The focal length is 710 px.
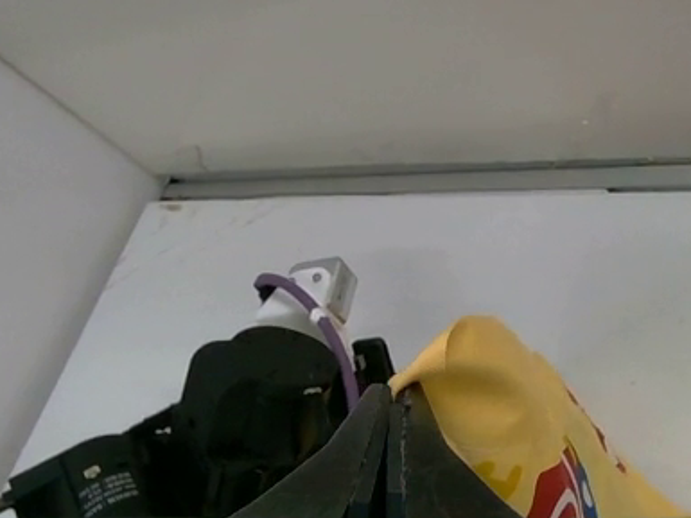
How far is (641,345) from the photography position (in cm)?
48.5

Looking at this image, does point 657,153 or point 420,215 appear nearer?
point 657,153

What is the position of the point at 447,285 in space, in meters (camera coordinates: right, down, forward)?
(0.090, 0.024, 0.611)

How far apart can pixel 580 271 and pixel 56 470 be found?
39.0 cm

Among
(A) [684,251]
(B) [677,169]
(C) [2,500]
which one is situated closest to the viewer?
(C) [2,500]

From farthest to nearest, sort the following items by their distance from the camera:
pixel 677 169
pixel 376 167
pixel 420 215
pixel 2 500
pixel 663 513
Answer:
pixel 376 167 > pixel 420 215 > pixel 677 169 > pixel 663 513 > pixel 2 500

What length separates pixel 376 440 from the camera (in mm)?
107

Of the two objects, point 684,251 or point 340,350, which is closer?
point 340,350

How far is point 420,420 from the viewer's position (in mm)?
117

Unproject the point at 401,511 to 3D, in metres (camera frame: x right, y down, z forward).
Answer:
(0.006, 0.029, 0.079)

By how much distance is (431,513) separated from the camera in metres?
0.078

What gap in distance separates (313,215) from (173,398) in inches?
9.25

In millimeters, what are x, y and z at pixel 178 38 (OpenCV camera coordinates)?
(-148, -198, 672)

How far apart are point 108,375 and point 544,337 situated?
0.500 m

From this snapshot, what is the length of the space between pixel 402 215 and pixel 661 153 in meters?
0.243

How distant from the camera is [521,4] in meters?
0.487

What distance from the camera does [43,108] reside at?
84.6cm

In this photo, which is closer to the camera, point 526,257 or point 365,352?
point 365,352

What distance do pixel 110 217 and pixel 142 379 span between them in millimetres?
237

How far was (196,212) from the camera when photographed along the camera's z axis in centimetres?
88.5

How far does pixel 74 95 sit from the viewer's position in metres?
0.840

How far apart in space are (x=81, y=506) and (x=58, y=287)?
57.3 cm

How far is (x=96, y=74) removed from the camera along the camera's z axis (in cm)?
78.0
